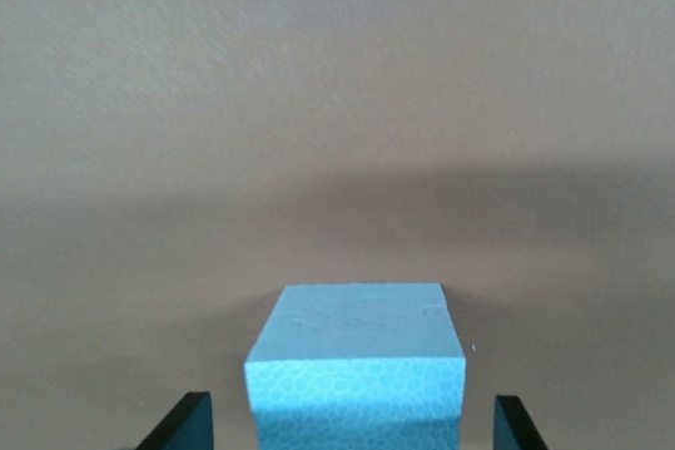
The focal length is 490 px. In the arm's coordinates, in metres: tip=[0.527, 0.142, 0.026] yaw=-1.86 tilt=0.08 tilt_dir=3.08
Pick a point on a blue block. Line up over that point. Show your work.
Blue block: at (360, 410)
Where the gripper would land: (358, 406)
Error right in the image: about 0.002 m
Error up in the image: about 0.016 m
Image right, in the arm's axes = (cos(yaw), sin(yaw)) = (cos(-1.86), sin(-1.86)) = (-0.285, -0.958)
Image up, in the arm's axes = (-sin(yaw), cos(yaw)) = (0.958, -0.285)
Move = error right * image right + error up * image up = 0.002 * (-0.285, -0.958) + 0.016 * (0.958, -0.285) = (0.015, -0.006) m
Goal = tip + move = (0.527, 0.142) + (0.015, -0.006) = (0.542, 0.136) m
Length of the move = sqrt(0.015^2 + (-0.006)^2) = 0.016 m
Lined up to begin with (within 0.02 m)? 0.016 < 0.02, so yes
